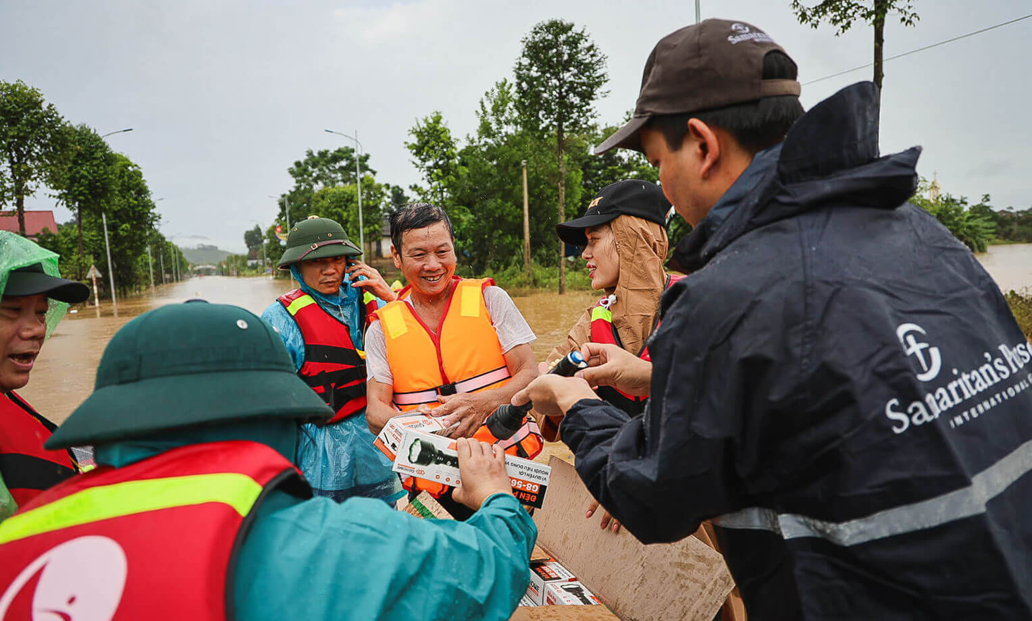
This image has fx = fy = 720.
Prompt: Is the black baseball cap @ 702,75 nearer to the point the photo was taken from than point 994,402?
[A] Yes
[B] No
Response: B

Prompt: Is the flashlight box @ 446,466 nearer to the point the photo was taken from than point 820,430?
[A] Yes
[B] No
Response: B

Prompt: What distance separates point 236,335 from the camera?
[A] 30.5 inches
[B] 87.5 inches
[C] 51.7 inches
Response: A

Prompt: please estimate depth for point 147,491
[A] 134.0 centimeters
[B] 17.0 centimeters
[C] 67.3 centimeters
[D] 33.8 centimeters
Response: C

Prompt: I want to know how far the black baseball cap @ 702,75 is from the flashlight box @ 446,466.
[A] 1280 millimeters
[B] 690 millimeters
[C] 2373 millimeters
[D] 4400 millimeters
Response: B

